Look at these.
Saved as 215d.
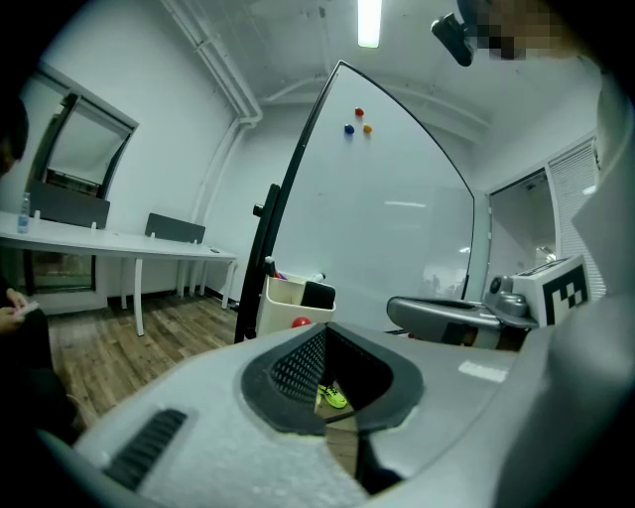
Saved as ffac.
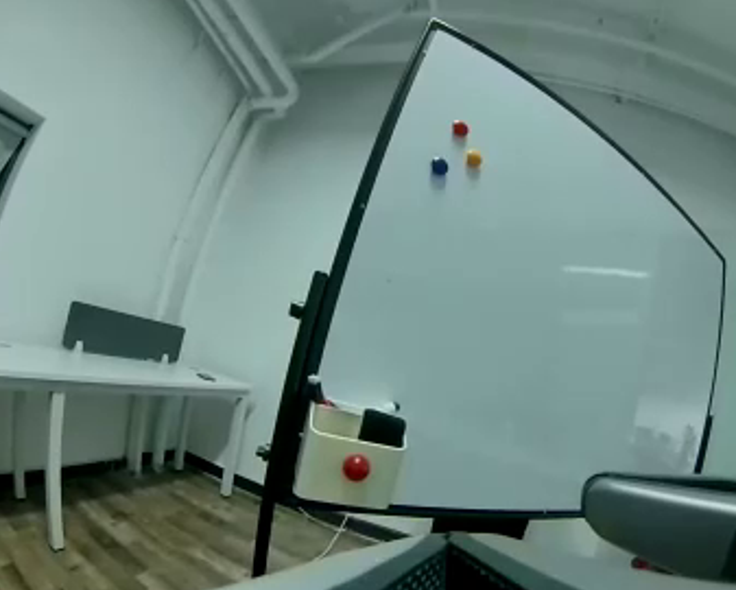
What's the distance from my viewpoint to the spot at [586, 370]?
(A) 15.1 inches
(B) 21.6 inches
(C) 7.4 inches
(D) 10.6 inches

B

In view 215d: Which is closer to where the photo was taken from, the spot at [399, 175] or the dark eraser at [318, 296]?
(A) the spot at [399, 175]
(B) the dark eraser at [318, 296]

B

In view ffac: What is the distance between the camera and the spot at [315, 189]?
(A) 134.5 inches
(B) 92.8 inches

B

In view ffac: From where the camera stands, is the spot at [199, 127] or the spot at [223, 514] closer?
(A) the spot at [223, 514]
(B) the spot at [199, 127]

A

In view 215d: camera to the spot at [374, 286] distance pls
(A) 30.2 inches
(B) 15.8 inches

B

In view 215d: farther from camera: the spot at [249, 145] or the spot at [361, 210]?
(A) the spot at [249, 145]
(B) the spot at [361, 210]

A

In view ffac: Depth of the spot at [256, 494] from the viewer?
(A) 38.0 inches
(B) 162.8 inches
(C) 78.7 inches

C

